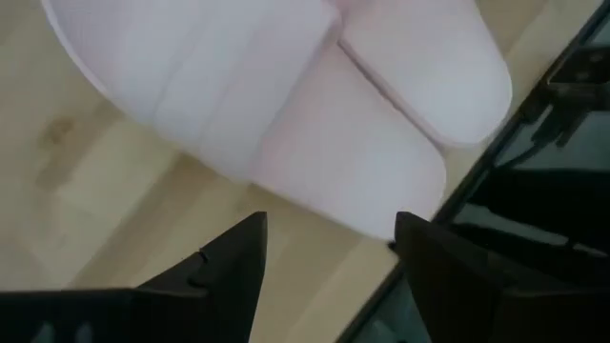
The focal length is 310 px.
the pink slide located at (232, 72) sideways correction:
4 cm left
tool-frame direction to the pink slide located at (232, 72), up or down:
up
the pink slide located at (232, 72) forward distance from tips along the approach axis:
4 cm
